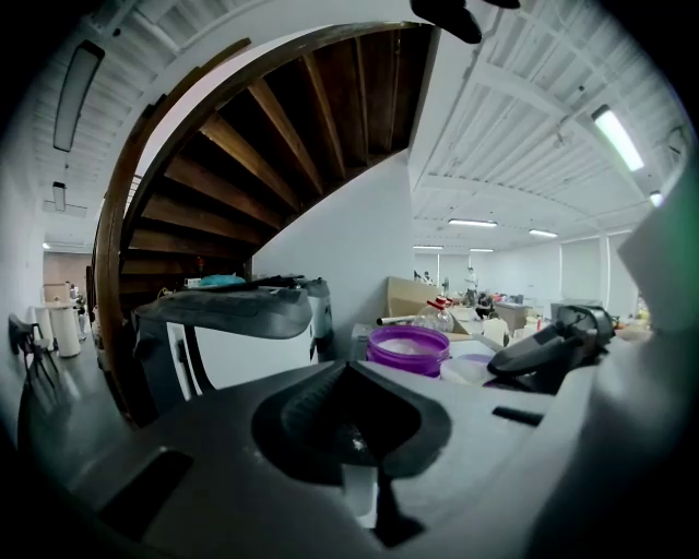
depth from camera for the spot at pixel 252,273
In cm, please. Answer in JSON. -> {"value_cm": 168}
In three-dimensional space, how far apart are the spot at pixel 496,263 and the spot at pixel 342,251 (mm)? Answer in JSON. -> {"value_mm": 5700}
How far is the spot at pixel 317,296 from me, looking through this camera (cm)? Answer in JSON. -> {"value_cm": 112}
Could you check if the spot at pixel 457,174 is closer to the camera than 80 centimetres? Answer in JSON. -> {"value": false}
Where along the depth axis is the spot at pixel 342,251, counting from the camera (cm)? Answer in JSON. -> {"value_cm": 159}
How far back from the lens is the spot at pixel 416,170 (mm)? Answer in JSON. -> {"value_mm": 1622}
